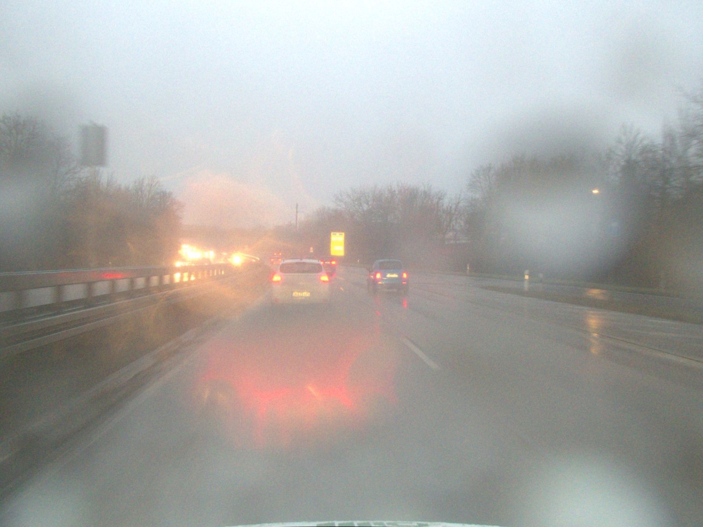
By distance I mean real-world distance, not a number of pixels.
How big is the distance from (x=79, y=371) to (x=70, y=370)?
14 cm

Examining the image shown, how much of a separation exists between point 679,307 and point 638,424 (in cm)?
1743

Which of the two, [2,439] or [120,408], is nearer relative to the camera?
[2,439]

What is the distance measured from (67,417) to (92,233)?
5021mm

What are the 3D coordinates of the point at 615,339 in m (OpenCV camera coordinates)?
(9.34, 2.57, 25.33)

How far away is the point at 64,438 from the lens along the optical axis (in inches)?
238

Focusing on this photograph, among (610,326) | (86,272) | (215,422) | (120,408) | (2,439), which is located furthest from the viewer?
(610,326)

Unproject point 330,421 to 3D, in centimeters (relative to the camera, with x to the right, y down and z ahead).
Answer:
(-21, 146, 689)

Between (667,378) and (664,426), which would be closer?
(664,426)

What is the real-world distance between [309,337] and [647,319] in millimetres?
12964

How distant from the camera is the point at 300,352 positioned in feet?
61.9

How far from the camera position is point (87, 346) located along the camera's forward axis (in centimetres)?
1106

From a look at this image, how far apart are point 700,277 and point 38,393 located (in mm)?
36316

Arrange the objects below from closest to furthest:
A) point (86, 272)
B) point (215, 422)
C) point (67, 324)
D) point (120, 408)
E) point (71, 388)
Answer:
point (215, 422)
point (120, 408)
point (71, 388)
point (67, 324)
point (86, 272)

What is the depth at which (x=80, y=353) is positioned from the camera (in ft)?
34.1

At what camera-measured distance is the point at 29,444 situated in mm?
5757

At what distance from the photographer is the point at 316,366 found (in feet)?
61.8

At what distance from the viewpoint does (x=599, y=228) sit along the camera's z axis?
25.6m

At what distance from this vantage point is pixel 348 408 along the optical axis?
731cm

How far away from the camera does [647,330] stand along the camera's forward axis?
2504cm

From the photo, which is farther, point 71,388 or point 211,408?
point 71,388

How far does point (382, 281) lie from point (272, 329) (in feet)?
40.5

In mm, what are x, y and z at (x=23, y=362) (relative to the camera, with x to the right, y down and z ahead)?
(-3916, 1129, 8375)
